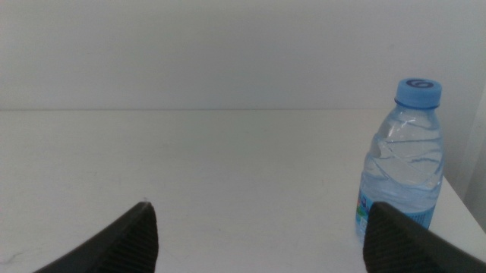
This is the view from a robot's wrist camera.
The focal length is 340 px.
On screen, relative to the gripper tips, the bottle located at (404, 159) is higher.
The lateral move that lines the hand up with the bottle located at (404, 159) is 117 mm right.
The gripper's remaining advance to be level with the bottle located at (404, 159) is 143 mm.
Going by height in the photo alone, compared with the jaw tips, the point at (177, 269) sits lower.
